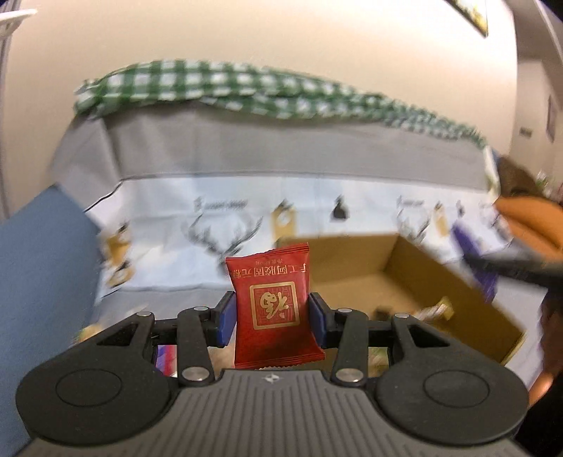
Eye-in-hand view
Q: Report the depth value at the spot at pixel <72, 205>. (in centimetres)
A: Its depth is about 38.2 cm.
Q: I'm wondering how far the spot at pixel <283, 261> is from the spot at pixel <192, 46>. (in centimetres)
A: It comes to 75.7 cm.
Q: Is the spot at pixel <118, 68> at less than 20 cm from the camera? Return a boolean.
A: False
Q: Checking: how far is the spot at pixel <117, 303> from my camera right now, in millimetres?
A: Around 385 mm.
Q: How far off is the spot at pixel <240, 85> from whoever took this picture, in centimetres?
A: I'd estimate 54.8 cm.
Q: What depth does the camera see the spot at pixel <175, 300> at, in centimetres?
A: About 42.1 cm from the camera.
